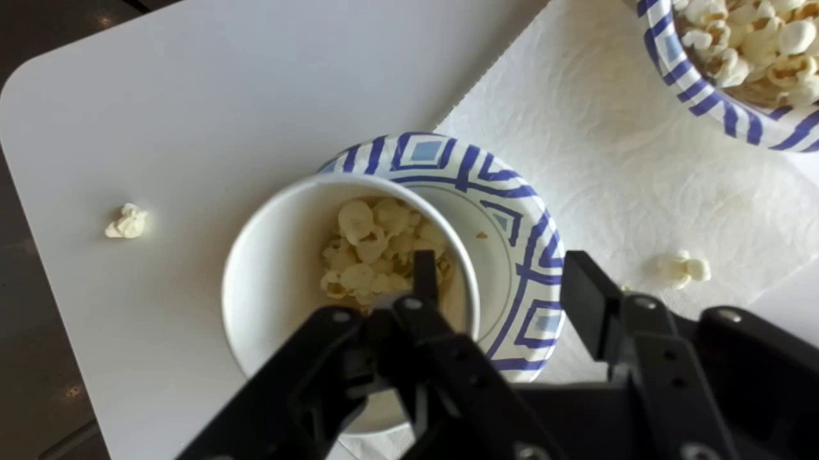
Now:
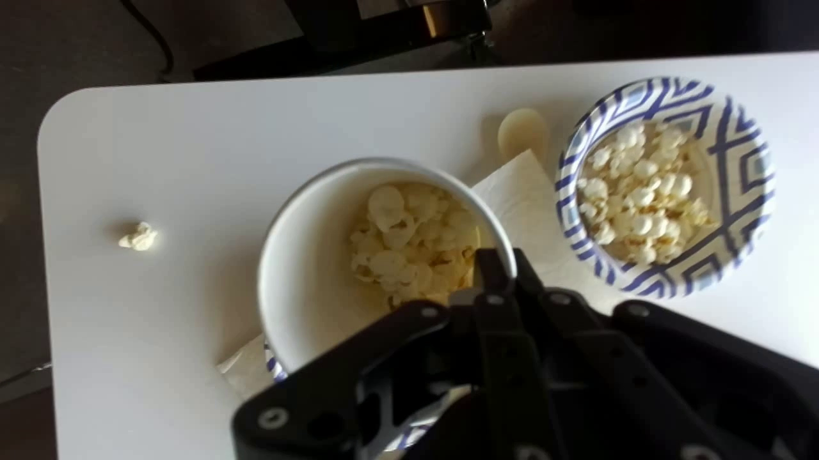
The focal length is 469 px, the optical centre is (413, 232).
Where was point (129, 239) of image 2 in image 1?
[115, 225]
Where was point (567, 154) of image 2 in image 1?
out of view
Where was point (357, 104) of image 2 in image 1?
out of view
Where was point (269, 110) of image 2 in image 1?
[231, 21]
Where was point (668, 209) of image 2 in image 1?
out of view
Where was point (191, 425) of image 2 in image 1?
hidden
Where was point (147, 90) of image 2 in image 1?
[89, 39]
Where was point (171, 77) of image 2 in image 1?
hidden
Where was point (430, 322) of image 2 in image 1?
on the gripper
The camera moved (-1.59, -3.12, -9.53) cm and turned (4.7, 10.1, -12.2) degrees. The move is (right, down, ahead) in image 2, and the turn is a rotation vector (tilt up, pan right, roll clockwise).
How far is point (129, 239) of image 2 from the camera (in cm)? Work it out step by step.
Match in image 1: (115, 225)
Lens distortion: small
Without the rotation = (115, 225) rotated by (-4.7, -10.1, 12.2) degrees = (-10, 184)
Disparity in x = -10 - 129 = -139 px
Pixels from centre = -10 - 413 = -423 px
Depth = (focal length * move right - pixels from centre * move ahead) / disparity = (469 * (-1.59) - (-423) * (-9.53)) / (-139) = (-745.71 - 4031.19) / (-139) = -4776.9 / (-139) = 34.4 cm
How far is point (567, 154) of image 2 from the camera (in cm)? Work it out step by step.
Match in image 1: out of view, so can't triangulate
Depth ~ 32.2 cm
